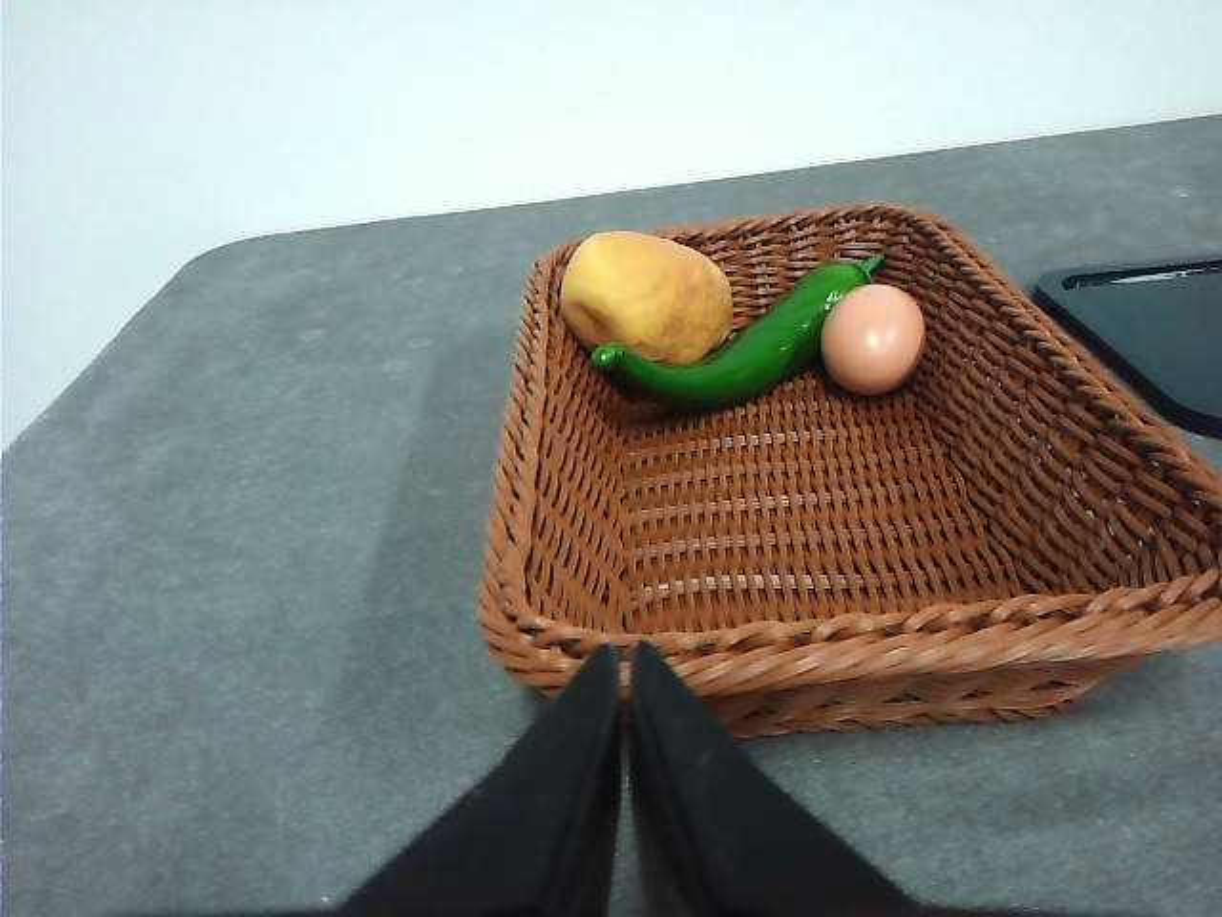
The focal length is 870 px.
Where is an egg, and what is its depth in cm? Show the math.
Location: (871, 339)
Edges: (872, 285), (872, 394)
Apparent size = 394 − 285 = 109 px
True size ≈ 4.8 cm
Depth = focal length × true size ÷ apparent size = 870 × 4.8 ÷ 109 = 38.3 cm
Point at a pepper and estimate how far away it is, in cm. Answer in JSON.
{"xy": [778, 344], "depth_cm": 38.0}
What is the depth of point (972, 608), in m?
0.199
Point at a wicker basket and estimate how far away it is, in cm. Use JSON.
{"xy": [969, 543], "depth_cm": 29.7}
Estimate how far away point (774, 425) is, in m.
0.371
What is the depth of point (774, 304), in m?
0.404
